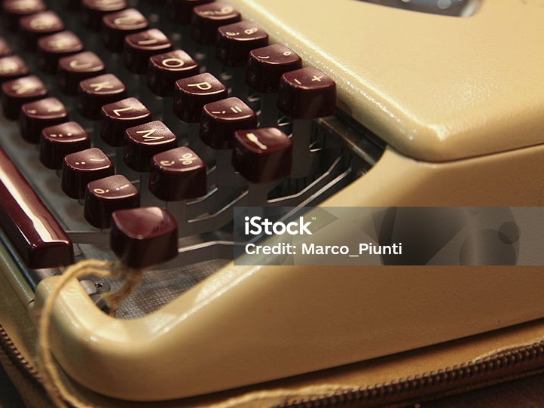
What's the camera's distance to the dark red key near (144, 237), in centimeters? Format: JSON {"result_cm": 35.8}
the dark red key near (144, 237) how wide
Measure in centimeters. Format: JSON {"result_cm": 1.6}
